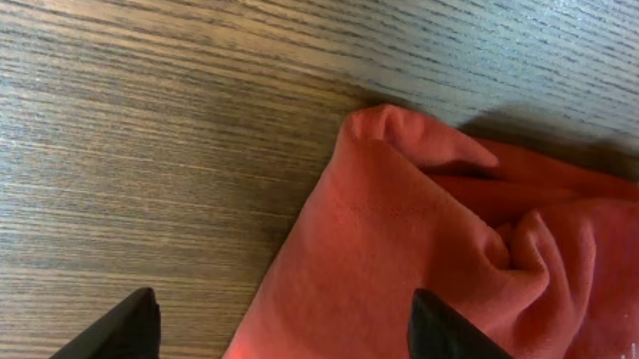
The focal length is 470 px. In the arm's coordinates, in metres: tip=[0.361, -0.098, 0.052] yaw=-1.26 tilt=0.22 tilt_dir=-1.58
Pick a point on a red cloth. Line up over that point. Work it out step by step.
Red cloth: pixel (592, 273)
Spot straight below the gripper: (242, 152)
Offset right in the image: about 0.100 m
Offset up in the image: about -0.027 m
Image right, in the arm's axes = (cos(yaw), sin(yaw)) = (cos(-1.26), sin(-1.26)) = (0.306, -0.952)
Image up, in the arm's axes = (-sin(yaw), cos(yaw)) = (0.952, 0.306)
Move = offset right * image right + offset up * image up = 0.100 * (0.306, -0.952) + (-0.027) * (0.952, 0.306) = (0.005, -0.103) m
Goal = tip + move = (0.361, -0.098) + (0.005, -0.103) = (0.366, -0.201) m
Distance to move = sqrt(0.005^2 + (-0.103)^2) = 0.103 m
Already lined up (within 0.02 m)? 0.103 >= 0.02, so no
